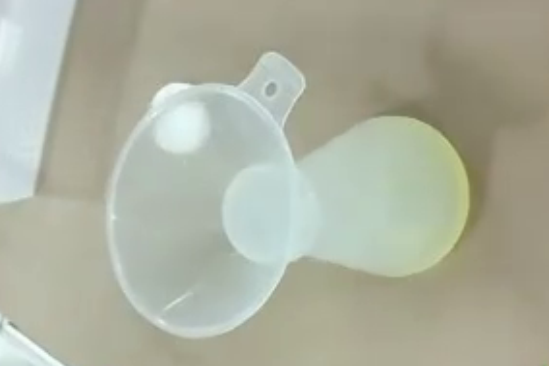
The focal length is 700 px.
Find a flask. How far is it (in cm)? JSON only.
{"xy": [389, 196], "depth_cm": 37.9}
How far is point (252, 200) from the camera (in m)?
0.323
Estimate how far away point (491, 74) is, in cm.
42.4
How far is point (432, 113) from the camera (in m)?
0.447
